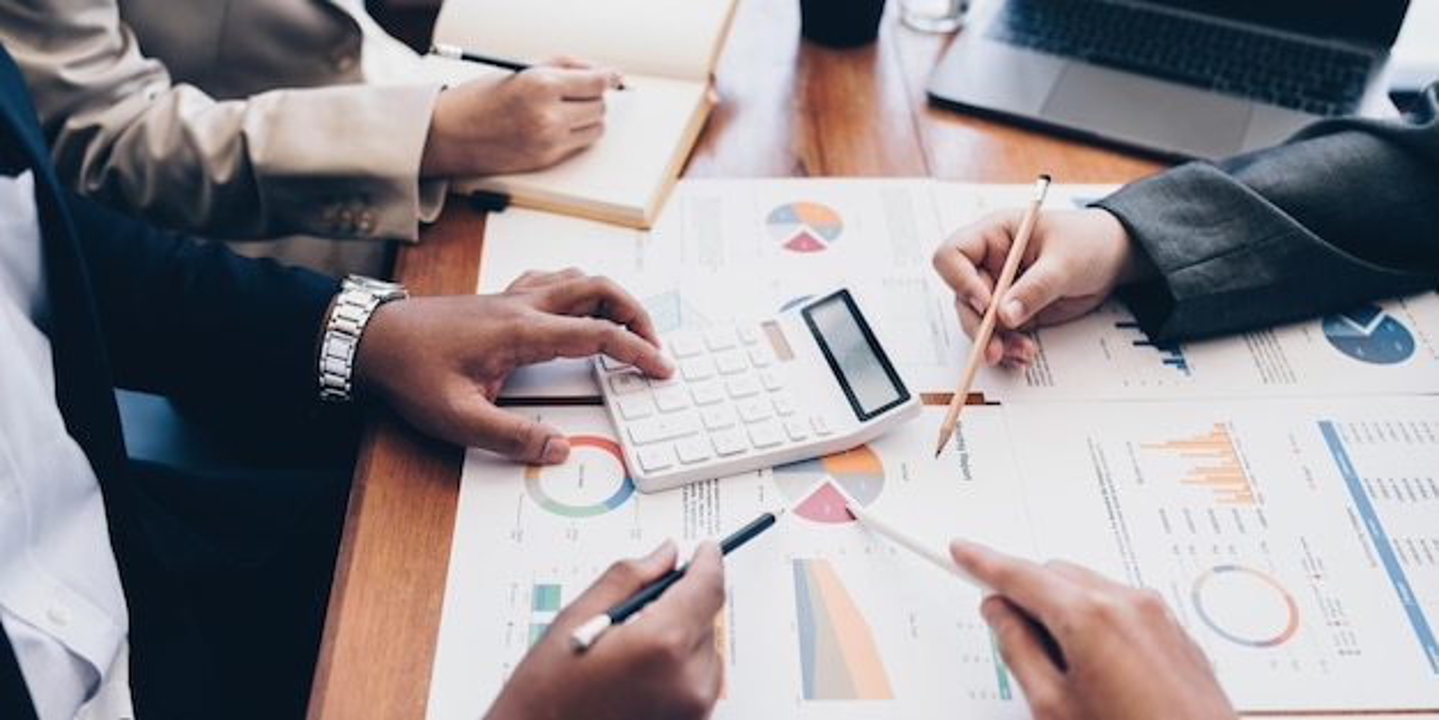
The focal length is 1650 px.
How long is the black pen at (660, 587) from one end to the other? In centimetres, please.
12.4 centimetres
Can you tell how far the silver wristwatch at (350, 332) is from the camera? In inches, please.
39.1 inches
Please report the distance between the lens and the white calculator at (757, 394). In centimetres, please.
96.9 centimetres
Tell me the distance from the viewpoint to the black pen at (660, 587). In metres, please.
0.853 metres
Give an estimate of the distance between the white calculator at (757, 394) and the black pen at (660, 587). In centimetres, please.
16.0 centimetres
